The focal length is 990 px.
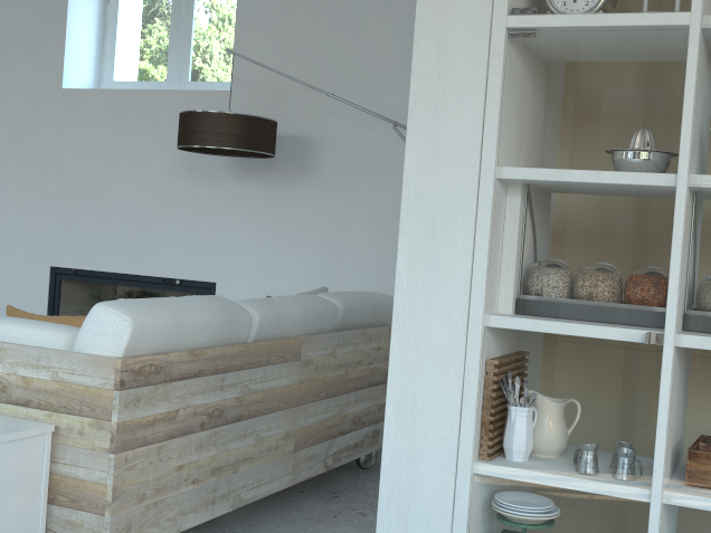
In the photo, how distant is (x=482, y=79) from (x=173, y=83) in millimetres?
3807

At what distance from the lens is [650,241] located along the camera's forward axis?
213 centimetres

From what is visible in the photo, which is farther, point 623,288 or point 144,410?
point 144,410

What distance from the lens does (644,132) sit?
214 cm

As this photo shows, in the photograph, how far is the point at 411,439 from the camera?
2.34 meters

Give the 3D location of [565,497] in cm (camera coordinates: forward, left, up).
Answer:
(220, -47, -52)

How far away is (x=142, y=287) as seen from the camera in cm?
550

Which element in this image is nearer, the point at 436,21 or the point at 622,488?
the point at 622,488

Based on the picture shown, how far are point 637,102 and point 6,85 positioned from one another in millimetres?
4660

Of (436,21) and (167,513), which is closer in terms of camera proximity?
(436,21)

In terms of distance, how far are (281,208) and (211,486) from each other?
2138 millimetres

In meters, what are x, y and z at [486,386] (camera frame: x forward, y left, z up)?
(2.28, -0.30, -0.28)

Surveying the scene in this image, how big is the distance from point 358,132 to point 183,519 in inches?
95.1

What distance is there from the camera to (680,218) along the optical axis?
2.09 m

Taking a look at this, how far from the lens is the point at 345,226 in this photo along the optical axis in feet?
16.4

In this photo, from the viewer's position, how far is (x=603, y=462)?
2166 mm

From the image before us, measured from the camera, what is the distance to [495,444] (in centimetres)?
227

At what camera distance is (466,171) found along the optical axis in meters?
2.29

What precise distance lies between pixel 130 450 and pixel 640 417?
1460 millimetres

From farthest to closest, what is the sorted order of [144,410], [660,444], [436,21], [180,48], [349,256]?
[180,48] → [349,256] → [144,410] → [436,21] → [660,444]

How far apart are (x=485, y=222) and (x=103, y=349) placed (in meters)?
1.21

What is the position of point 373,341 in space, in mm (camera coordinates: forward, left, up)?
(4421, -83, -334)

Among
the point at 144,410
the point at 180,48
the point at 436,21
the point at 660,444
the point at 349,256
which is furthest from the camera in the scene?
the point at 180,48
